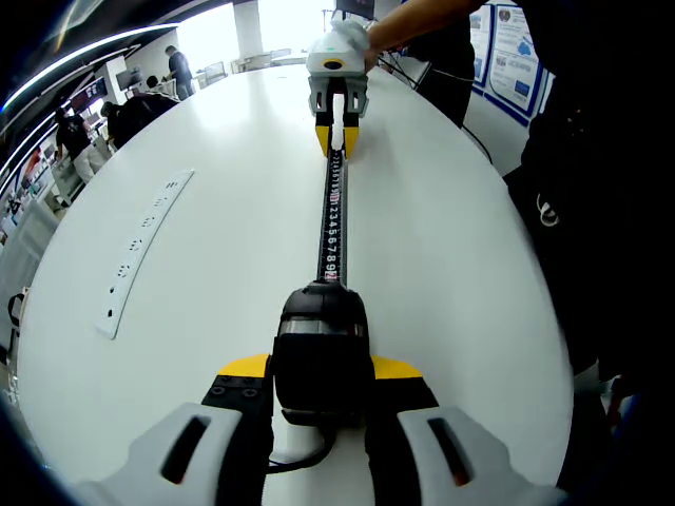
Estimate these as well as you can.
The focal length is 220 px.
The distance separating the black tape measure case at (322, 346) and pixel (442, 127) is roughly 58.0 centimeters.
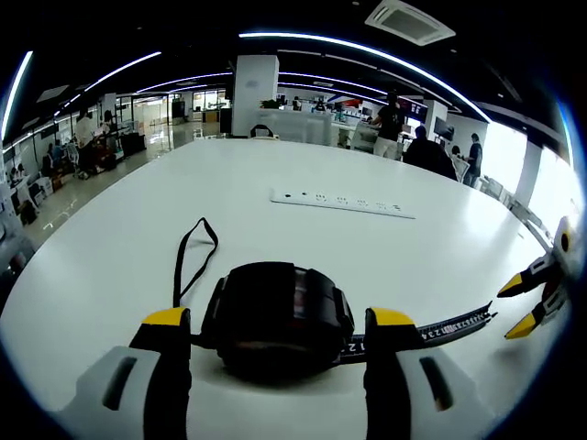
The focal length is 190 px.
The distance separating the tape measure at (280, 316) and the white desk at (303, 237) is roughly 18.5 centimeters.
